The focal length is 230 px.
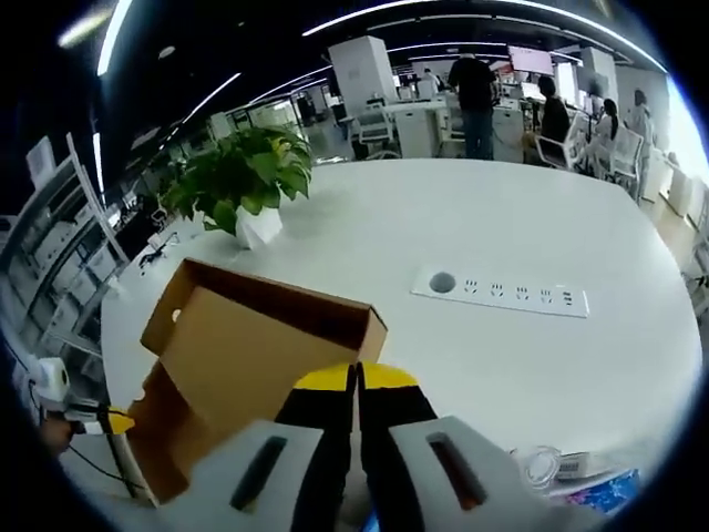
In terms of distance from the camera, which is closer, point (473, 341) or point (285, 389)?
point (285, 389)

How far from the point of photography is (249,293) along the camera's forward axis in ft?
0.657

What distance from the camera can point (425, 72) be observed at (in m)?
4.174

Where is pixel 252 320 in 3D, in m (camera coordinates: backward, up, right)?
(-0.199, -0.056, -0.097)

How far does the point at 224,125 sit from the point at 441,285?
688.3 cm

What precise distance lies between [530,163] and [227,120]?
6786mm

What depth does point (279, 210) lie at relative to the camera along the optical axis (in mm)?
715

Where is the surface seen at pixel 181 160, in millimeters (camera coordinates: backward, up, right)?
(-4491, 2701, -4638)

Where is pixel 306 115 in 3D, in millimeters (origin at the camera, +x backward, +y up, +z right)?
(-5067, 3745, -1260)

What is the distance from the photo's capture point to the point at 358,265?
1.374ft

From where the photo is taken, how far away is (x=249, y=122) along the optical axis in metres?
5.012

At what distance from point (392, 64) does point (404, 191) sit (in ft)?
20.206

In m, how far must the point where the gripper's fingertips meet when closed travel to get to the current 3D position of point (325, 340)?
0.053

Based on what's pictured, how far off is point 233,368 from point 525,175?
2.656ft

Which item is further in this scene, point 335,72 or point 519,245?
point 335,72

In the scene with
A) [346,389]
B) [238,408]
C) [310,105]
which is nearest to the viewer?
[346,389]

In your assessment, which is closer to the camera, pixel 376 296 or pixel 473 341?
pixel 473 341

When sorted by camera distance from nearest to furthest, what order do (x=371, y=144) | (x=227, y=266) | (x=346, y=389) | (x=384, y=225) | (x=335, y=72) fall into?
1. (x=346, y=389)
2. (x=384, y=225)
3. (x=227, y=266)
4. (x=371, y=144)
5. (x=335, y=72)

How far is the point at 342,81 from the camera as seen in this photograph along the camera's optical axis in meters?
4.123

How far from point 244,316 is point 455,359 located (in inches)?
9.48

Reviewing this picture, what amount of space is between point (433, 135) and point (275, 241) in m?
2.781

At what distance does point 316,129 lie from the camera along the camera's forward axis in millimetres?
5081

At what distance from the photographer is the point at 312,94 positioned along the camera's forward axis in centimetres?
469.7

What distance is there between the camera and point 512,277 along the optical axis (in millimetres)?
305

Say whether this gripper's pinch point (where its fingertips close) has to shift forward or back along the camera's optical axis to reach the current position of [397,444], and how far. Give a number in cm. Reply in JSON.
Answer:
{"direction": "back", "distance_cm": 7.9}

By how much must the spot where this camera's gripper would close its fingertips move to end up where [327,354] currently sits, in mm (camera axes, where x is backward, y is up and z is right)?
(-34, -13, -32)

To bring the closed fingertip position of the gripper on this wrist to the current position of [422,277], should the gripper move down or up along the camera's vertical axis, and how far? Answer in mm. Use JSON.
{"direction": "up", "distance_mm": 30}
